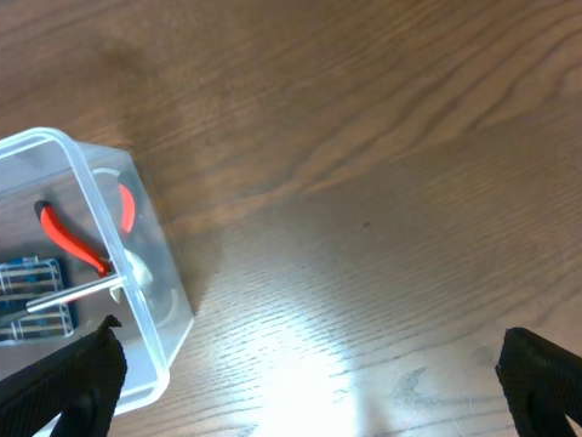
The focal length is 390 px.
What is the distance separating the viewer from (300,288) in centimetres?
34.1

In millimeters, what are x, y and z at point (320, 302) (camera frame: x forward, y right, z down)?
(342, 26, 73)

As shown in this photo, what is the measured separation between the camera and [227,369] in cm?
35.7

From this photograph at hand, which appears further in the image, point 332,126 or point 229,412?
point 229,412

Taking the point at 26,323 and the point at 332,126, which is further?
the point at 26,323

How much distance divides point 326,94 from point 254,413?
11.39 inches

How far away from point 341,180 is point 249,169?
77 millimetres

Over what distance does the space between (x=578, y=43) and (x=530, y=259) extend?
0.176m

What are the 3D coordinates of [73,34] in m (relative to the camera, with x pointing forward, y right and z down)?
(0.327, -0.178, -0.150)

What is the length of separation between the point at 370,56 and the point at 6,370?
1.402 feet

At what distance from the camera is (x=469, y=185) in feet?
1.042

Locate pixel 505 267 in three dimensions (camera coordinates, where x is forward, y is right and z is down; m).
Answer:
(0.325, 0.182, 0.042)

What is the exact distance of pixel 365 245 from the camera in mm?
332

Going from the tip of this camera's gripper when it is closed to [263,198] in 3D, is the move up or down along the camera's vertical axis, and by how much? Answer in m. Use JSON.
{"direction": "up", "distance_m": 0.051}

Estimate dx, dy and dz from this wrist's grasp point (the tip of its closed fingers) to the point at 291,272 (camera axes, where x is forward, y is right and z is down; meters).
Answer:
(0.245, -0.003, 0.012)

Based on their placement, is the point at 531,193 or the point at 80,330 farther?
the point at 80,330

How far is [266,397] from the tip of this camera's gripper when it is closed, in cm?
29.4

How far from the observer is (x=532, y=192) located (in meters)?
0.314

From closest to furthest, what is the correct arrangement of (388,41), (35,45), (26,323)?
1. (388,41)
2. (35,45)
3. (26,323)

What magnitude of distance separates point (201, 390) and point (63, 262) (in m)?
0.167

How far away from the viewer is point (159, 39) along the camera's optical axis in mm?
321

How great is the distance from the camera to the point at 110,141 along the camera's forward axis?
0.337 metres

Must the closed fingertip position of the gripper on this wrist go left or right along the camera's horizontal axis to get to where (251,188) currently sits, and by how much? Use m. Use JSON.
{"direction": "left", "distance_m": 0.037}

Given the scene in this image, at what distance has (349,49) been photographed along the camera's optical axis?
1.018ft

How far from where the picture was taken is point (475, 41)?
30.2 centimetres

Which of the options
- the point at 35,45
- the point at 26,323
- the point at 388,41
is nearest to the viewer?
the point at 388,41

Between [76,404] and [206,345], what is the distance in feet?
0.935
